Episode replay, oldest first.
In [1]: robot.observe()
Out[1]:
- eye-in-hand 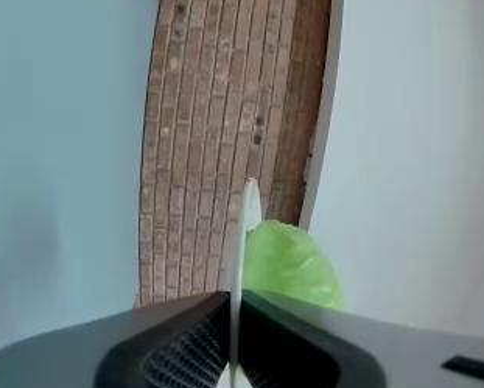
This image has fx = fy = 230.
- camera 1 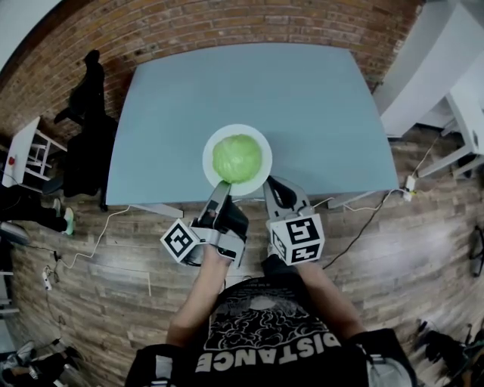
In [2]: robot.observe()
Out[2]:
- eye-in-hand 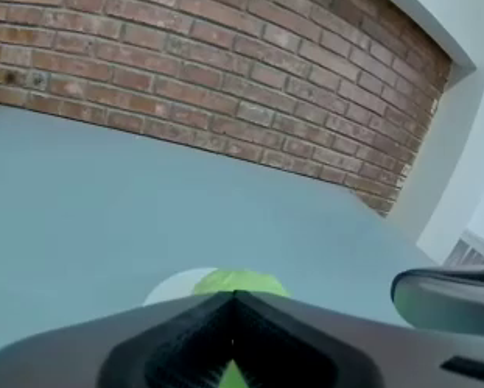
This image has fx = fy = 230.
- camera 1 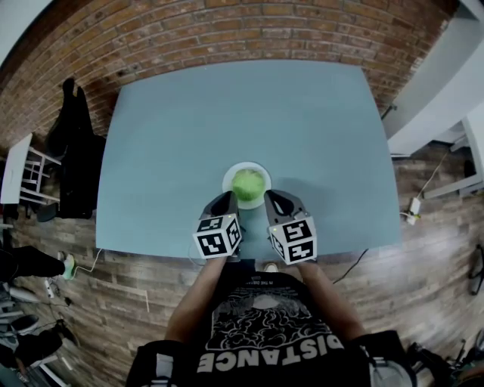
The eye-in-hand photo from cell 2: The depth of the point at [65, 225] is 9.1 inches.
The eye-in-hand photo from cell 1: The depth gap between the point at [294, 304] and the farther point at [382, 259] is 36.5 inches.
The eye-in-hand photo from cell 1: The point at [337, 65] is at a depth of 28.8 inches.
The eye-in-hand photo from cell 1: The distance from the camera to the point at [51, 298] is 11.7 inches.
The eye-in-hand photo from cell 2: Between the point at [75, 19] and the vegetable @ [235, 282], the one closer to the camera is the vegetable @ [235, 282].
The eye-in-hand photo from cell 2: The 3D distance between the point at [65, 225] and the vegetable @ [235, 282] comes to 8.3 inches.
